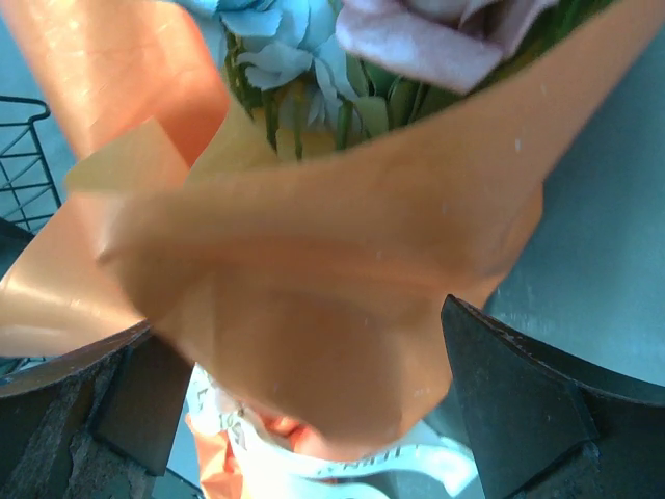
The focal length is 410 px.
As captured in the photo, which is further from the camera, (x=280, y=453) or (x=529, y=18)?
(x=280, y=453)

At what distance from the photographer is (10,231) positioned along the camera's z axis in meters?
0.190

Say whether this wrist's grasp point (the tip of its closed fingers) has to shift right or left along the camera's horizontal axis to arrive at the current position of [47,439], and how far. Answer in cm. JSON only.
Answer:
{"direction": "left", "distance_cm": 4.4}

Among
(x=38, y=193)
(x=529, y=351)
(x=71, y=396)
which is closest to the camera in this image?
(x=71, y=396)

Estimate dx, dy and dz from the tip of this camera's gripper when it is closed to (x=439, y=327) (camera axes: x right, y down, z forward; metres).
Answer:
(0.044, 0.009, 0.007)

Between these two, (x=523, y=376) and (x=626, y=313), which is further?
(x=626, y=313)

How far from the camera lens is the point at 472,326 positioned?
12.2 cm

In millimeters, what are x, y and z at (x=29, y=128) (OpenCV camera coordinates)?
(-303, -125, 403)

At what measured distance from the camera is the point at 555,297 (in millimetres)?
162

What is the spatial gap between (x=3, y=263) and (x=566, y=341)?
0.248 meters

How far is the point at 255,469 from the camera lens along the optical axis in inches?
8.43

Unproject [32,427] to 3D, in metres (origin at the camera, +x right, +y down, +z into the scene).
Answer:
(-0.047, 0.028, 0.063)

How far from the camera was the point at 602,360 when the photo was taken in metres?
0.158

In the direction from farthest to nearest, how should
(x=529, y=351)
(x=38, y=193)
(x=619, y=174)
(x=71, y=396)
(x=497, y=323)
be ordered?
(x=38, y=193) > (x=619, y=174) > (x=497, y=323) > (x=529, y=351) > (x=71, y=396)

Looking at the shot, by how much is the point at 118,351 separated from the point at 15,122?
0.467 meters

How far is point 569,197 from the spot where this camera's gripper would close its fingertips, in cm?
10.0

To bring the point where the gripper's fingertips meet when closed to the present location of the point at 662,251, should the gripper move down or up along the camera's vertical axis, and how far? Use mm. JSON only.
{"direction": "up", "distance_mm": 21}

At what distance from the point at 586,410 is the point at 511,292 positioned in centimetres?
10.8

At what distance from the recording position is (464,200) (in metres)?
0.126

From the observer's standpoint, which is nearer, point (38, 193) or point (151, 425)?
point (151, 425)

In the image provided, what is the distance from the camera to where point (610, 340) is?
15.4 centimetres

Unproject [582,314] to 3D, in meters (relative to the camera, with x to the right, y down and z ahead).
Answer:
(0.098, 0.024, 0.157)

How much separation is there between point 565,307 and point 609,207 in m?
0.042

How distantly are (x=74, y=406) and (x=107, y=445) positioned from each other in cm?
1.7

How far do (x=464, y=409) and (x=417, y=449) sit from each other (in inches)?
4.23

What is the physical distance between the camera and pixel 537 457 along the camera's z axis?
0.084 meters

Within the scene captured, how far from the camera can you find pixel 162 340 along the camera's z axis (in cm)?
11.3
